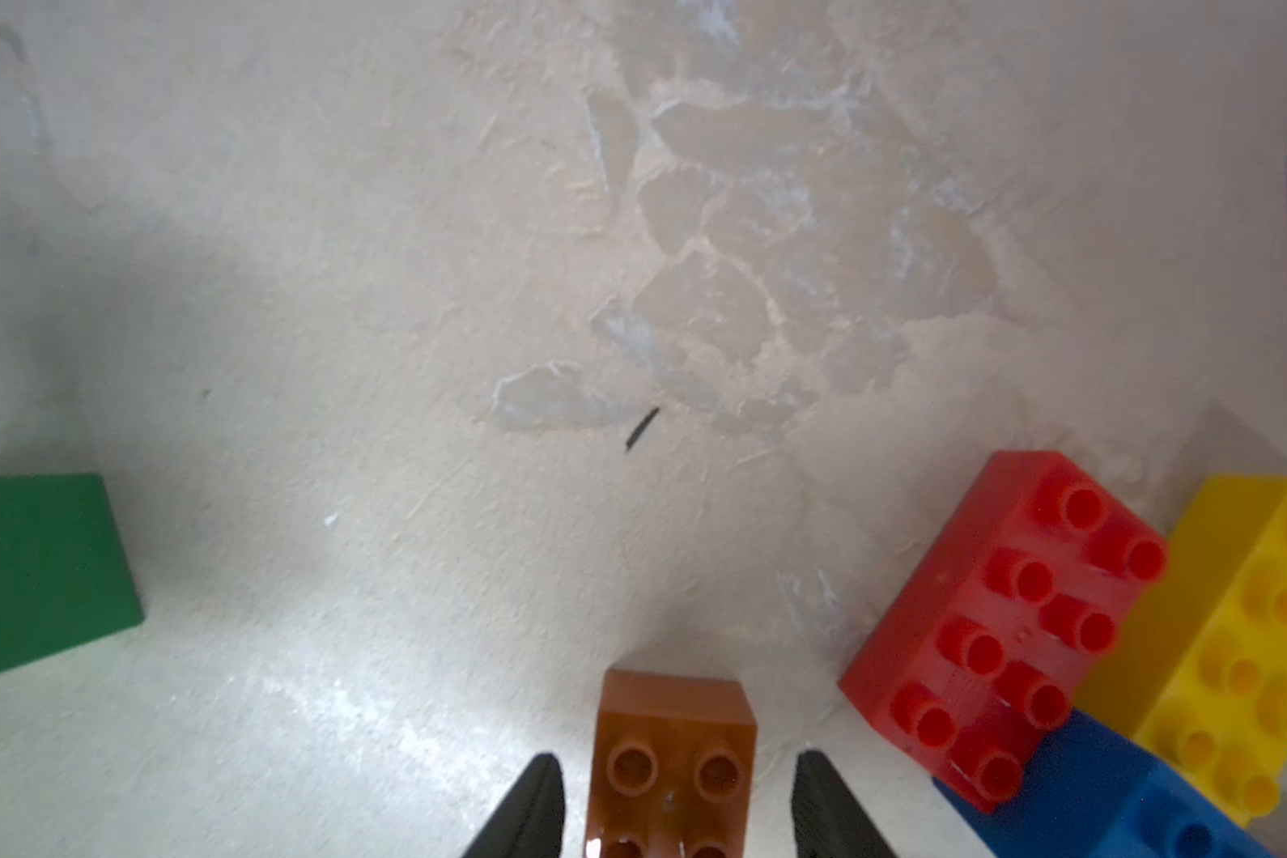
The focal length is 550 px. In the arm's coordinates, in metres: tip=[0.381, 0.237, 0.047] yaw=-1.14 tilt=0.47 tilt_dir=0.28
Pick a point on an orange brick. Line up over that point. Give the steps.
Orange brick: at (668, 779)
Where the gripper would land: (678, 769)
Error right in the image ≈ -0.002 m
Error up in the image ≈ -0.002 m
Image right, in the arm's axes = (cos(yaw), sin(yaw)) = (cos(-1.14), sin(-1.14)) = (0.418, -0.909)
Image up, in the arm's axes = (-sin(yaw), cos(yaw)) = (0.909, 0.418)
Move = error right × image right + error up × image up = -0.002 × (0.418, -0.909) + (-0.002) × (0.909, 0.418) = (-0.003, 0.001) m
New position = tip + move = (0.381, 0.237) + (-0.003, 0.001) = (0.378, 0.238) m
Distance to move = √((-0.003)² + 0.001²) = 0.003 m
Lined up already (within 0.02 m)? 0.003 < 0.02, so yes
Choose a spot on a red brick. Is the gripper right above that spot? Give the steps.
Red brick: at (1004, 624)
Where the gripper would land: (678, 769)
Error right in the image ≈ 0.066 m
Error up in the image ≈ 0.025 m
Image right, in the arm's axes = (cos(yaw), sin(yaw)) = (cos(-1.14), sin(-1.14)) = (0.418, -0.909)
Image up, in the arm's axes = (-sin(yaw), cos(yaw)) = (0.909, 0.418)
Move = error right × image right + error up × image up = 0.066 × (0.418, -0.909) + 0.025 × (0.909, 0.418) = (0.050, -0.050) m
New position = tip + move = (0.381, 0.237) + (0.050, -0.050) = (0.431, 0.187) m
Distance to move = √(0.050² + (-0.050)²) = 0.071 m
Lined up (within 0.02 m)? 0.071 ≥ 0.02, so no
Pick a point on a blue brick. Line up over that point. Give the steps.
Blue brick: at (1129, 832)
Where the gripper would land: (678, 769)
Error right in the image ≈ 0.076 m
Error up in the image ≈ -0.005 m
Image right, in the arm's axes = (cos(yaw), sin(yaw)) = (cos(-1.14), sin(-1.14)) = (0.418, -0.909)
Image up, in the arm's axes = (-sin(yaw), cos(yaw)) = (0.909, 0.418)
Move = error right × image right + error up × image up = 0.076 × (0.418, -0.909) + (-0.005) × (0.909, 0.418) = (0.027, -0.071) m
New position = tip + move = (0.381, 0.237) + (0.027, -0.071) = (0.408, 0.166) m
Distance to move = √(0.027² + (-0.071)²) = 0.076 m
Lined up already (within 0.02 m)? 0.076 ≥ 0.02, so no
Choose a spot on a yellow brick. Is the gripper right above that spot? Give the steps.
Yellow brick: at (1272, 639)
Where the gripper would land: (678, 769)
Error right in the image ≈ 0.124 m
Error up in the image ≈ 0.021 m
Image right, in the arm's axes = (cos(yaw), sin(yaw)) = (cos(-1.14), sin(-1.14)) = (0.418, -0.909)
Image up, in the arm's axes = (-sin(yaw), cos(yaw)) = (0.909, 0.418)
Move = error right × image right + error up × image up = 0.124 × (0.418, -0.909) + 0.021 × (0.909, 0.418) = (0.071, -0.104) m
New position = tip + move = (0.381, 0.237) + (0.071, -0.104) = (0.452, 0.133) m
Distance to move = √(0.071² + (-0.104)²) = 0.126 m
Lined up (within 0.02 m)? 0.126 ≥ 0.02, so no
